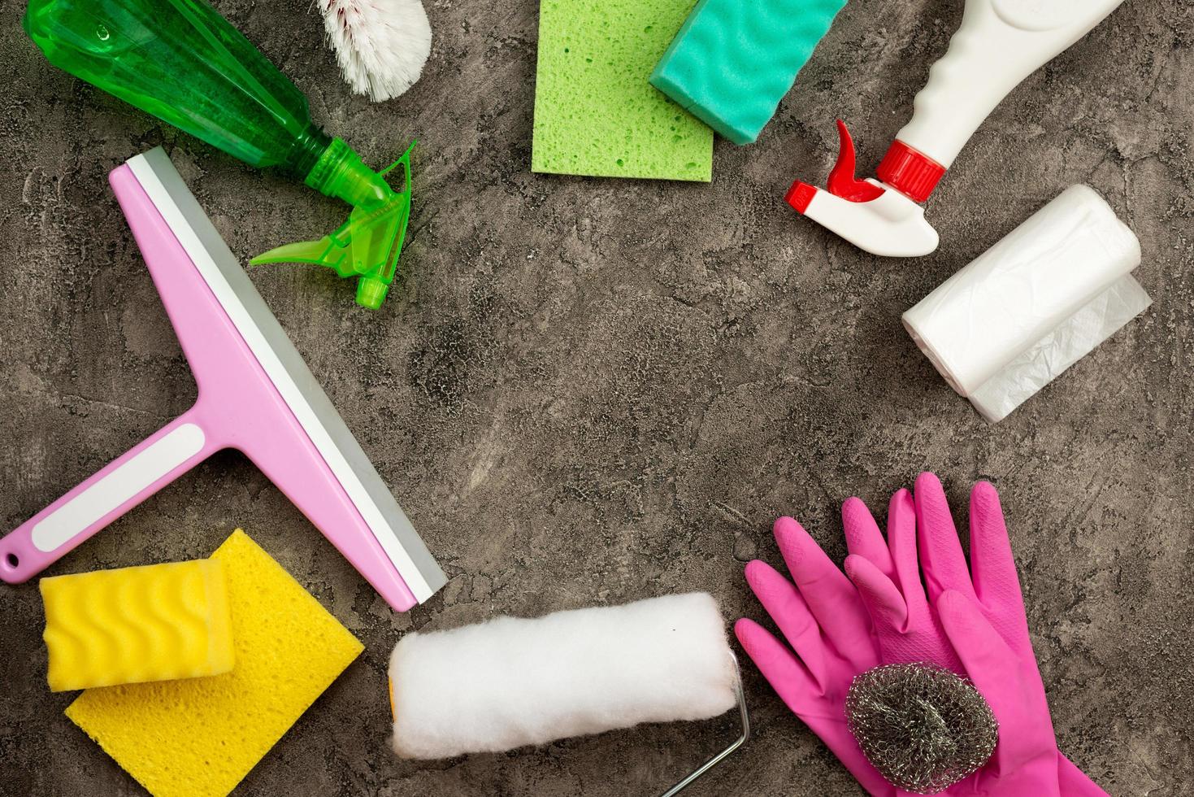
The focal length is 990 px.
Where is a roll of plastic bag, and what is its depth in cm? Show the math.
Position in the image: (1033, 302)
Edge pixels: (942, 374), (1126, 226)
Size in pixels = √((1126 - 942)² + (374 - 226)²) = 236 px
Real size ≈ 12.4 cm
Distance from the camera = focal length × real size / size in pixels = 990 × 12.4 / 236 = 52.0 cm
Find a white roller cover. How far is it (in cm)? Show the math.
Position in the image: (559, 677)
Edge pixels: (392, 700), (728, 651)
Size in pixels = √((728 - 392)² + (700 - 651)²) = 340 px
Real size ≈ 17.8 cm
Distance from the camera = focal length × real size / size in pixels = 990 × 17.8 / 340 = 51.8 cm
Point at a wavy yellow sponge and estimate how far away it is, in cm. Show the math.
Position in the image: (136, 624)
Edge pixels: (45, 636), (227, 614)
Size in pixels = √((227 - 45)² + (636 - 614)²) = 183 px
Real size ≈ 9.3 cm
Distance from the camera = focal length × real size / size in pixels = 990 × 9.3 / 183 = 50.3 cm
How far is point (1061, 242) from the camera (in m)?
0.518
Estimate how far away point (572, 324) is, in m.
0.551
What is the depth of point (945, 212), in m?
0.554
